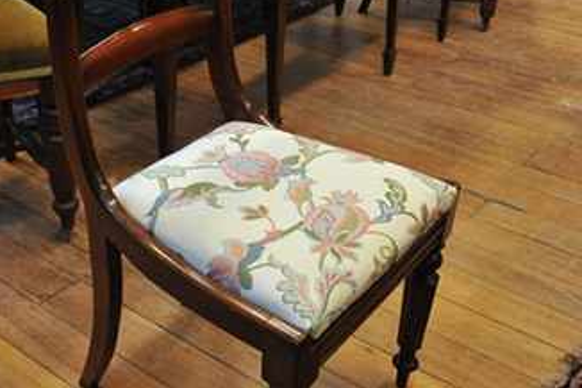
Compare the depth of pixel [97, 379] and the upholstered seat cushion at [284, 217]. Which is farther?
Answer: pixel [97, 379]
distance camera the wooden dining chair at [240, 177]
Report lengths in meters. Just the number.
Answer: 1.77
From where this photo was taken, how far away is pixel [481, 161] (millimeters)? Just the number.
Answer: 2840
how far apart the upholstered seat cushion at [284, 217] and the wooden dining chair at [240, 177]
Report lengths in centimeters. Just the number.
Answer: 12
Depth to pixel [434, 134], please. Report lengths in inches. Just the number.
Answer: 117
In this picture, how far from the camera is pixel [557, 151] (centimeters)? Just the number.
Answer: 290
